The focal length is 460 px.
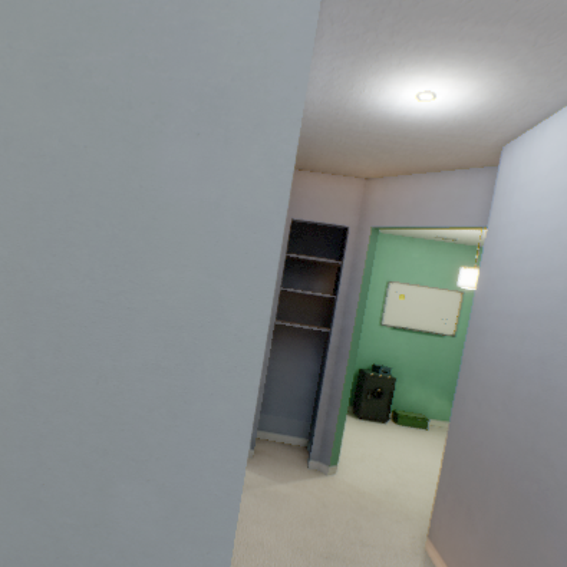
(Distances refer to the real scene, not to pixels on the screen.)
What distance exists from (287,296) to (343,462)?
1657mm

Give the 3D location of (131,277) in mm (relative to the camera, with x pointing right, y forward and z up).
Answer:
(-294, 851, 9)

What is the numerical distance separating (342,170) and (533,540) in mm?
2784

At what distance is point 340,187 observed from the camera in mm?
4006

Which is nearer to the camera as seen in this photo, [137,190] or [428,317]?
[137,190]

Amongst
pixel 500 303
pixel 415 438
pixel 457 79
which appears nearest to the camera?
pixel 457 79

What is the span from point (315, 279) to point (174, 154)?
12.3 feet

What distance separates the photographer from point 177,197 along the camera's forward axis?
860 mm

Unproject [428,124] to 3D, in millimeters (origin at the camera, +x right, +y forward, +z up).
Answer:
(777, 2776, 866)

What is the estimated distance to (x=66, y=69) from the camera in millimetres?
859

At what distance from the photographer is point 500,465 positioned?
2.29 meters

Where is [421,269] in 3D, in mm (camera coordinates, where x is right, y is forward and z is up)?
(1817, 6591, 156)

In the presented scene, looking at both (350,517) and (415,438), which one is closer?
(350,517)

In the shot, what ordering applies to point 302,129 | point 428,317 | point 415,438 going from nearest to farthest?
point 302,129 < point 415,438 < point 428,317

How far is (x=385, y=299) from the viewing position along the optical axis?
6540mm

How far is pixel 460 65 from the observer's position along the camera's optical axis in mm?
2137

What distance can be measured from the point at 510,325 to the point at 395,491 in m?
2.00

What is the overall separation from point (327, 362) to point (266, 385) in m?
0.86

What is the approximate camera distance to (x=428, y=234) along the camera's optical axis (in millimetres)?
6220

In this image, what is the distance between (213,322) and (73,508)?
0.47 metres

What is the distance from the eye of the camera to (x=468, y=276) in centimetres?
499

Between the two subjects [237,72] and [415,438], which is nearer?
[237,72]

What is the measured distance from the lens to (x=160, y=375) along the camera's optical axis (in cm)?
85
